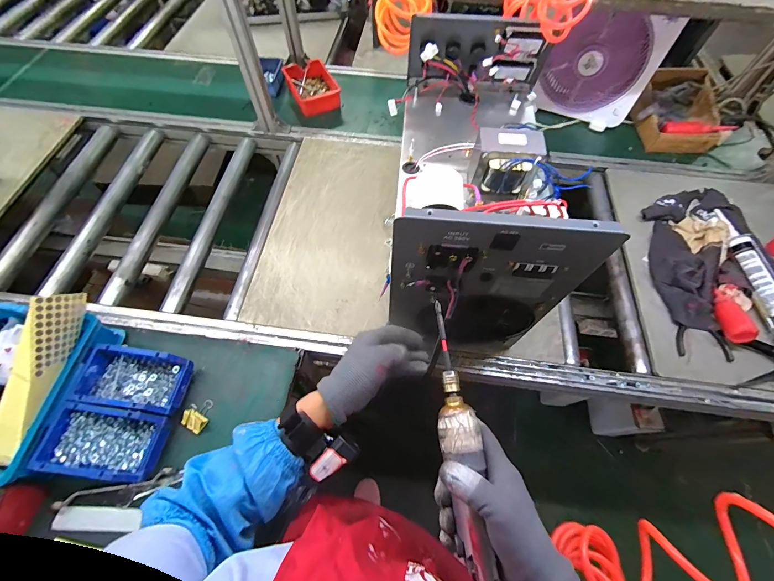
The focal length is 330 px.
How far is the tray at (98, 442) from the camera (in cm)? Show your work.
Edges: (41, 437), (161, 454)
Real size: about 20.1 cm
Size in pixels = sqrt((161 - 41)^2 + (454 - 437)^2) = 121 px
Depth = focal length * real size / size in pixels = 330 * 20.1 / 121 = 54.8 cm
